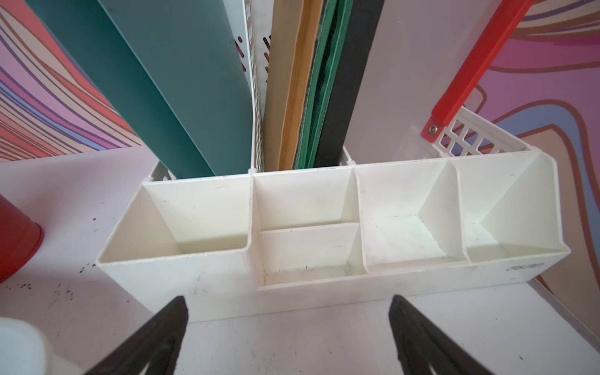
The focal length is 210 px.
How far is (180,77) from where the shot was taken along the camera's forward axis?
0.533 feet

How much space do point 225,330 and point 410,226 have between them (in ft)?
0.62

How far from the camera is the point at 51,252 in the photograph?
8.82 inches

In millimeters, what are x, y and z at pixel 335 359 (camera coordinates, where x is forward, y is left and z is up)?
(154, -34, -119)

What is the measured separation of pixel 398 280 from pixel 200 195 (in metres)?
0.17

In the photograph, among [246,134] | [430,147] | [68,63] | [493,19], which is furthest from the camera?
[68,63]

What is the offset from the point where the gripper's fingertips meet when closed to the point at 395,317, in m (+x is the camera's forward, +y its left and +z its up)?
(-0.005, -0.045, -0.002)

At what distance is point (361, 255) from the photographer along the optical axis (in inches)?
6.30

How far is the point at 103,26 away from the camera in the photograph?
0.389ft

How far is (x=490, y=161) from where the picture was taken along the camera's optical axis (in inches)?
6.98

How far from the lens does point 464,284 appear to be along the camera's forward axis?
0.18 m

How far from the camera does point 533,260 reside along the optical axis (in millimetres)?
165

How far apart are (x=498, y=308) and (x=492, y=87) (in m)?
0.24

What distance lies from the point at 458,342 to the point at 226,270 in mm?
182

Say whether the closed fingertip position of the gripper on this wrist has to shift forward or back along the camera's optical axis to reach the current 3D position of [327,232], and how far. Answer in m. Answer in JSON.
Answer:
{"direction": "forward", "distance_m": 0.070}

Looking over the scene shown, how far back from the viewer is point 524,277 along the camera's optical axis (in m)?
0.18

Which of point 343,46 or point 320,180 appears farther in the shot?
point 320,180

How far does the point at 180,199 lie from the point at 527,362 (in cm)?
28.2

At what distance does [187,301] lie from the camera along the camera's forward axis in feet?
0.48

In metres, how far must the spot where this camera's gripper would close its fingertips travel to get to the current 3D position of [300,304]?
0.09

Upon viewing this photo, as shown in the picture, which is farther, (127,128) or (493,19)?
(127,128)

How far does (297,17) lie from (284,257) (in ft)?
0.52

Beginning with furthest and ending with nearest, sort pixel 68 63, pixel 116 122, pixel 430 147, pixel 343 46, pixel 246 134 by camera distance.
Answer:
pixel 116 122 > pixel 68 63 > pixel 246 134 > pixel 430 147 > pixel 343 46

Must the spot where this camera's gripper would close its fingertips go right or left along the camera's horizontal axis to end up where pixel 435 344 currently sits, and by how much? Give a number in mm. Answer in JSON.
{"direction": "right", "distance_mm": 46}

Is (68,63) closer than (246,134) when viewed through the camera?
No

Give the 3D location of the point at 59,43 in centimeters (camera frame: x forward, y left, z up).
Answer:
(11.1, 12.2, 7.1)

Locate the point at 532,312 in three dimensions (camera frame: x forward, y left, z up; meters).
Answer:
(0.174, -0.202, -0.097)
